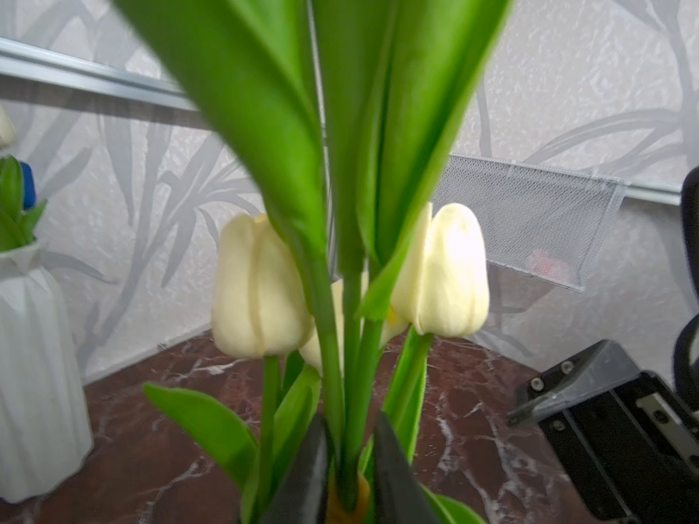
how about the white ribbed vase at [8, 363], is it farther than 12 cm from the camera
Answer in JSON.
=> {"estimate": true}
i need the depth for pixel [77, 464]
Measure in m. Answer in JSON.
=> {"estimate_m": 0.321}
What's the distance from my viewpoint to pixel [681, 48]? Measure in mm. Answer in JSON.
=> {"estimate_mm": 469}
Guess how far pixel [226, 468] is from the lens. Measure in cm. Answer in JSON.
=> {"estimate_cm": 10.9}
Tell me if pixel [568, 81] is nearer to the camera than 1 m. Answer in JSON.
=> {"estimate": true}
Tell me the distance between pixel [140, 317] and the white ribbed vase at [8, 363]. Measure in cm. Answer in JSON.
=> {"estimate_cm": 26.8}
